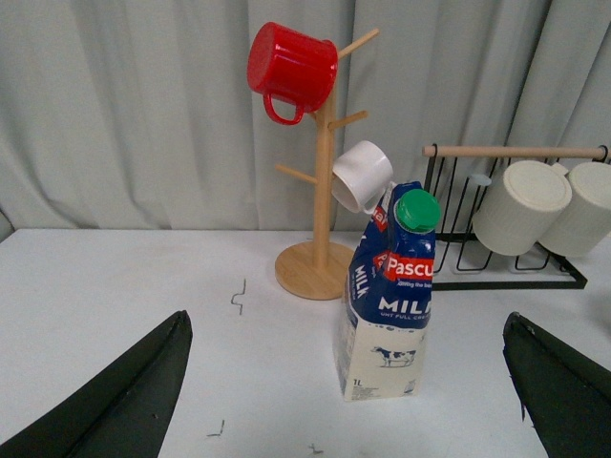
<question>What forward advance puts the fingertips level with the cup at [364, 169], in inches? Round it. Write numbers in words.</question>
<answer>Fourteen inches.</answer>
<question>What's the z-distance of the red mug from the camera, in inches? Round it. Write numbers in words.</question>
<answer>Fourteen inches.</answer>
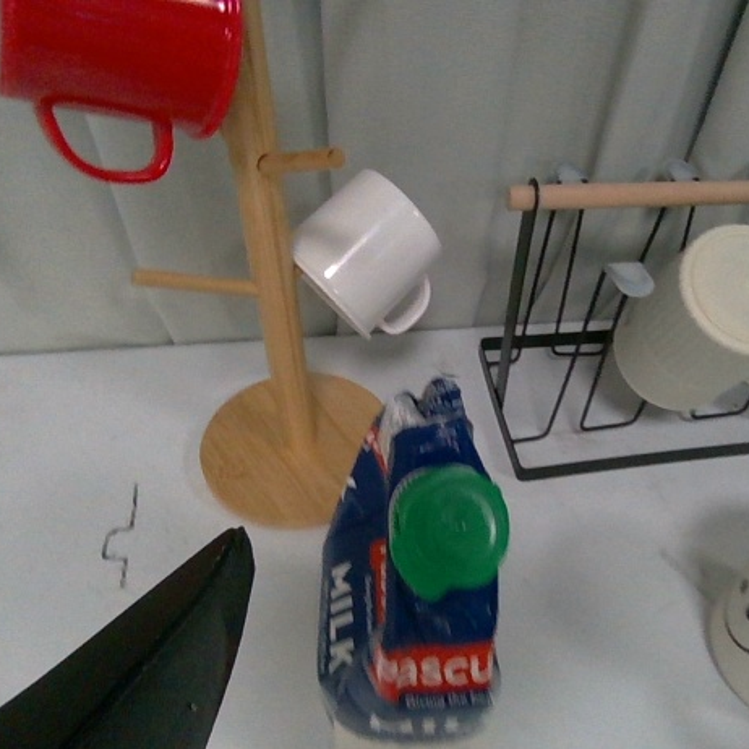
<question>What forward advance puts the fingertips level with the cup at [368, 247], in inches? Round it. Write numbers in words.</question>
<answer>Ten inches.</answer>
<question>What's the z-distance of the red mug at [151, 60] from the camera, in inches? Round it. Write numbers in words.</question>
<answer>Eight inches.</answer>
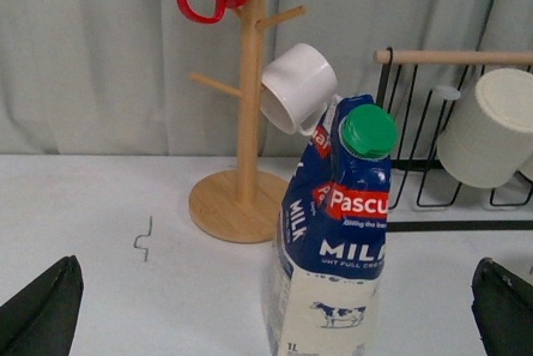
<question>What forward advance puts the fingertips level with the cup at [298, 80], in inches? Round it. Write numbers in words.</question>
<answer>Fourteen inches.</answer>
